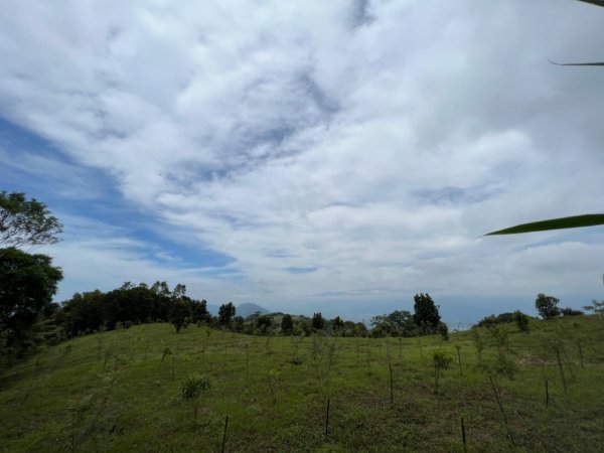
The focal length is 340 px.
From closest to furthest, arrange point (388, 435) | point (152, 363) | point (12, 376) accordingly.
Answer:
1. point (388, 435)
2. point (152, 363)
3. point (12, 376)

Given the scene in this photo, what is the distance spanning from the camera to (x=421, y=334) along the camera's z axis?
1217 inches

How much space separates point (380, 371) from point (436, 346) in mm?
8190

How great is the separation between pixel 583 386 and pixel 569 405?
7.25 ft

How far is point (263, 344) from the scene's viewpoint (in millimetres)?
23562

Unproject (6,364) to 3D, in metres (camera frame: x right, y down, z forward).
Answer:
(-22.31, 10.45, 25.47)

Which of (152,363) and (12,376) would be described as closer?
(152,363)

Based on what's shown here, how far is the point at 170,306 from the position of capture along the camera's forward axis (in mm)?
47875

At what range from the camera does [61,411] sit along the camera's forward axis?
13383mm

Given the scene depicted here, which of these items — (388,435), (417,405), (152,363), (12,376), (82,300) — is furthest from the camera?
(82,300)

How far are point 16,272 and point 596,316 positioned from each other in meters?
40.8

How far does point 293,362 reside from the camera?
57.3ft

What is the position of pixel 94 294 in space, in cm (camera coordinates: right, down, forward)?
(-3022, 988, 4903)

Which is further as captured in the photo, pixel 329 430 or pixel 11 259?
pixel 11 259

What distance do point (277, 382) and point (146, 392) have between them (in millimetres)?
5586

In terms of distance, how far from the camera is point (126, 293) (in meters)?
46.9

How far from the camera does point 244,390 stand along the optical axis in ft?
44.9

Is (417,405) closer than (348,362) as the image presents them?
Yes

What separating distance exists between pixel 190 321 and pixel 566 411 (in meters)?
30.6

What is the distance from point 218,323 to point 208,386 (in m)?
25.2

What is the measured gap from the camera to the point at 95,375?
17.3 meters

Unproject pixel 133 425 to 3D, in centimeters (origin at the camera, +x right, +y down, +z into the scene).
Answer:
(-563, 664, 1126)

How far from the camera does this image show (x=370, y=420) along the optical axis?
34.0 ft
